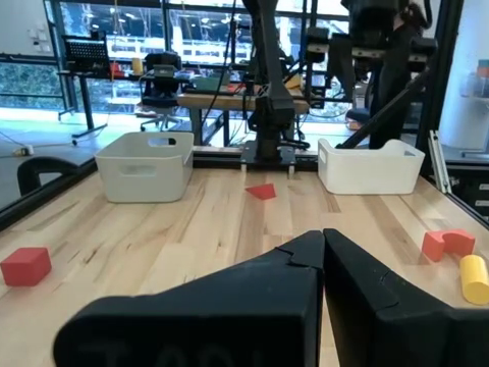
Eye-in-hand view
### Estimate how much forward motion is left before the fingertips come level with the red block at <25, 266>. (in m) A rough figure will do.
0.20 m or so.

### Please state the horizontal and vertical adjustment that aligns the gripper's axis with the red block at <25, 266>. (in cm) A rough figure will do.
The in-plane displacement from the gripper axis to the red block at <25, 266> amounts to 29 cm to the left and 14 cm down.

